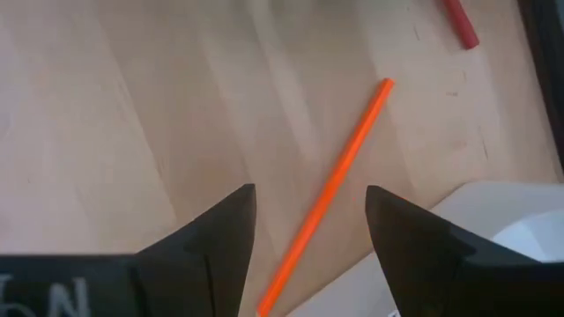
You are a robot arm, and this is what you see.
Relative to the gripper, how far over to the left or right is the orange pencil near (336, 180)? Reply in plain English.

0.021 metres to the right to line up with the orange pencil near (336, 180).

What is the red stick near (463, 26)'s position relative to the fingertips, in the tool frame? Reply in plain English.

Approximately 0.097 metres to the right, 0.069 metres up and 0.092 metres forward.

Let me know the depth of the orange pencil near (336, 180). Tell me briefly.

Looks like 0.172 metres.

